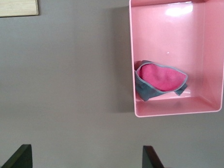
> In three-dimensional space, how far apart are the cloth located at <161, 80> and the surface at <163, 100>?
7.7 centimetres
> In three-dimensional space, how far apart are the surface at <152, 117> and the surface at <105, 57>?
25.9 centimetres
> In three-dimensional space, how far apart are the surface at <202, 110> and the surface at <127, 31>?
31.5 centimetres
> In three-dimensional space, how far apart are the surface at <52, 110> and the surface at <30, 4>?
34.1 centimetres
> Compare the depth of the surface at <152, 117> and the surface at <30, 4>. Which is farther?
The surface at <152, 117>
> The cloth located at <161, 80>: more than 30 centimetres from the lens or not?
Yes
